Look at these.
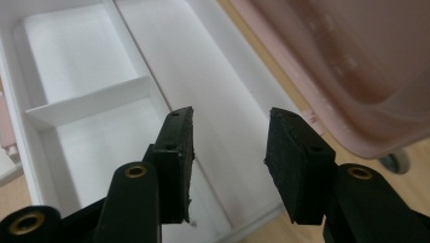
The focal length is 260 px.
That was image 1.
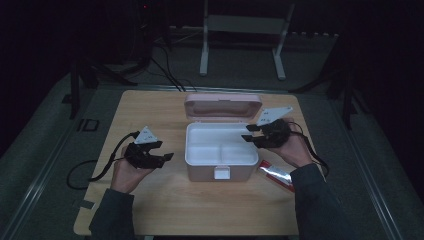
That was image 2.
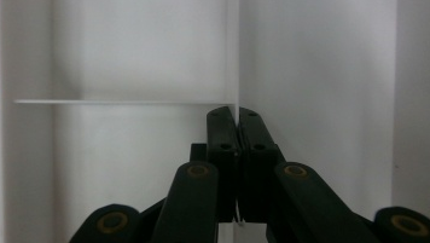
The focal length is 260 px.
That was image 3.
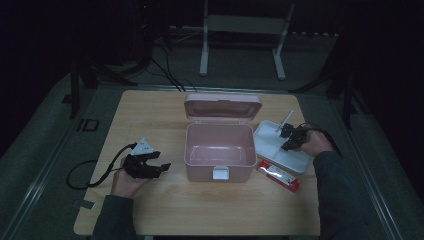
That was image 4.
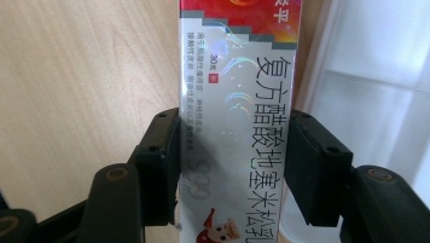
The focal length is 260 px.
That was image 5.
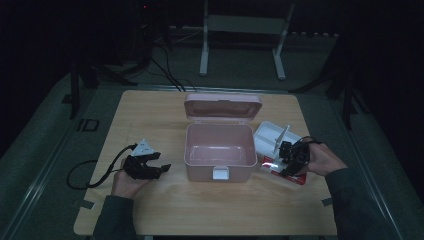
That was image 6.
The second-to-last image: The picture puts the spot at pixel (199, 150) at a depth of 0.096 meters.
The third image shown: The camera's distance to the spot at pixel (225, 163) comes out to 0.081 meters.
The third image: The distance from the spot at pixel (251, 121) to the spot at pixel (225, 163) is 0.024 meters.
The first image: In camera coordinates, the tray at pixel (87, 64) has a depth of 0.191 meters.
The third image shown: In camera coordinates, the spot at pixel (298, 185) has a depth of 0.068 meters.
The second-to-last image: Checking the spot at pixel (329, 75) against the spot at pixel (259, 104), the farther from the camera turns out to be the spot at pixel (329, 75).
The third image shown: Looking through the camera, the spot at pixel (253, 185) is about 0.081 meters away.
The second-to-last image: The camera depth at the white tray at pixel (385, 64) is 0.178 meters.
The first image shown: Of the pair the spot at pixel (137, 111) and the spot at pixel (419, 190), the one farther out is the spot at pixel (419, 190).
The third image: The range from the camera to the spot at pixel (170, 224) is 0.054 meters.
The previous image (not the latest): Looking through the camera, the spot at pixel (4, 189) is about 0.185 meters away.
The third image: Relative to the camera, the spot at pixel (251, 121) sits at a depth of 0.098 meters.
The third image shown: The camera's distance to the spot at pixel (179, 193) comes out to 0.063 meters.
